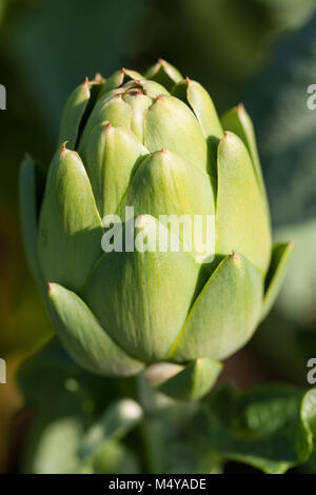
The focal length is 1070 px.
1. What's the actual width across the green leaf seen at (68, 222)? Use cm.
2.0 cm
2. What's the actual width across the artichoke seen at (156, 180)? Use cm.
8.0 cm
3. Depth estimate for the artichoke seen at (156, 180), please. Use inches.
13.4 in
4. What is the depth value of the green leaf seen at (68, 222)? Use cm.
35.4 cm
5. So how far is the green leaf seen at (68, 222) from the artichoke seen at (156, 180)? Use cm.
3.4 cm
